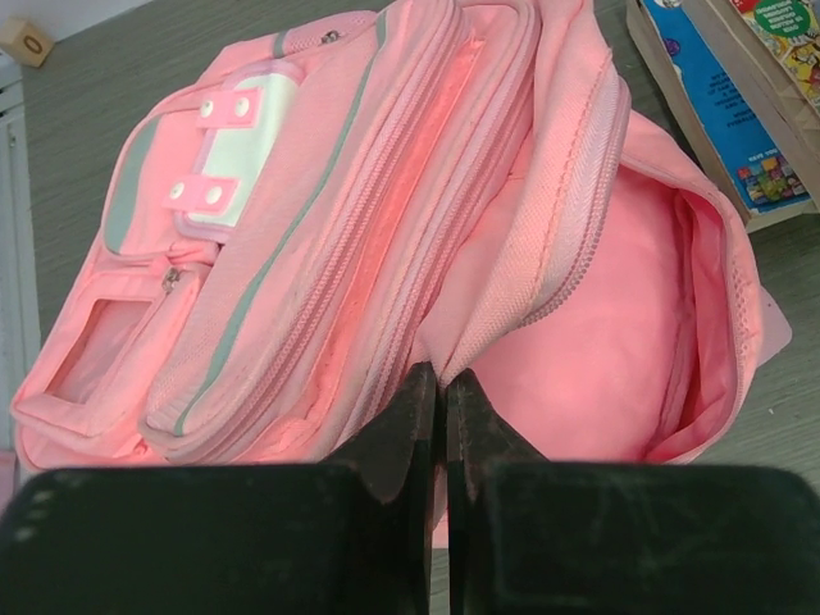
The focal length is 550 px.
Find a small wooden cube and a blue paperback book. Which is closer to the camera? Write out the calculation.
Small wooden cube: at (23, 41), depth ≈ 52.2 cm
Blue paperback book: at (766, 182), depth ≈ 32.4 cm
Compare the depths: 32.4 < 52.2
Closer: blue paperback book
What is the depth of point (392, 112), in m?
0.163
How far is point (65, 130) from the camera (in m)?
0.511
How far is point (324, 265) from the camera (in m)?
0.154
